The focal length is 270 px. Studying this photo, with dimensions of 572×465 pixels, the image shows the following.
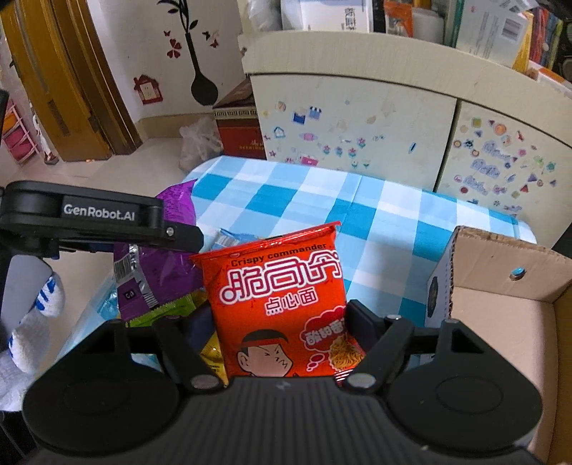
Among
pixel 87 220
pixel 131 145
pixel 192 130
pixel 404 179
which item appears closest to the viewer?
pixel 87 220

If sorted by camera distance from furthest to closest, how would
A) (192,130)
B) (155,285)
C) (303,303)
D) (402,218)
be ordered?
(192,130)
(402,218)
(155,285)
(303,303)

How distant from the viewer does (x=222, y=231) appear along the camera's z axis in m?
0.31

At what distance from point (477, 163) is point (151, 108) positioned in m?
1.28

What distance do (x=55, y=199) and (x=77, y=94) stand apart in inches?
53.47

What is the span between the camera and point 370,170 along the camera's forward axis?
1.160ft

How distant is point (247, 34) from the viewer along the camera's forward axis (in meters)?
0.26

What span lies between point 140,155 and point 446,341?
1323mm

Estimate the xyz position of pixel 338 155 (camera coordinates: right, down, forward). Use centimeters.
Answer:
(7.8, -12.1, 35.8)

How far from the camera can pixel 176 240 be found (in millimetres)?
134

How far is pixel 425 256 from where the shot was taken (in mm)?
271

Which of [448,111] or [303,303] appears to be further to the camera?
[448,111]

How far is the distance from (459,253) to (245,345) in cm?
19.8

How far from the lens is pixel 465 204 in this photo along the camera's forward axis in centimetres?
30.9

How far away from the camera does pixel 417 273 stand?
25.9cm

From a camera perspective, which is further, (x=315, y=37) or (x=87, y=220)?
(x=315, y=37)

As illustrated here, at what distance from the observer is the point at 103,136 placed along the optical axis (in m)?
1.07

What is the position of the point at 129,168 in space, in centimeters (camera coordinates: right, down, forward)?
(-69.4, -32.9, 103.2)

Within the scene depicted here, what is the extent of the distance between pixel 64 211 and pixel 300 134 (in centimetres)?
33.0

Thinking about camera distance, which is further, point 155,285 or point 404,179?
point 404,179

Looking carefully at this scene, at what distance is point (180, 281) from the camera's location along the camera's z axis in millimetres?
167

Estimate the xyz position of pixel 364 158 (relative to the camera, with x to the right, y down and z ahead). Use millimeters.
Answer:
(112, -113, 343)

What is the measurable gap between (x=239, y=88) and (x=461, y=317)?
2.282 feet
